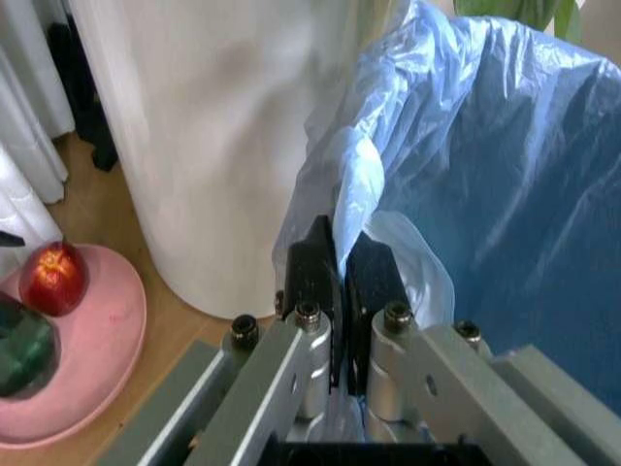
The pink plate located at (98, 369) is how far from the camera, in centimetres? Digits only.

42.9

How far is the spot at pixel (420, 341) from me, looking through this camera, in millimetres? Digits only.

77

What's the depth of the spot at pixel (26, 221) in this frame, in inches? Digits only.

16.5

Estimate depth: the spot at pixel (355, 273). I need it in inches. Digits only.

4.1

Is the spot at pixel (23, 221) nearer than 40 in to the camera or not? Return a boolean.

True

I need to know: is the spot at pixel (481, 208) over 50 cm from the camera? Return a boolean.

False

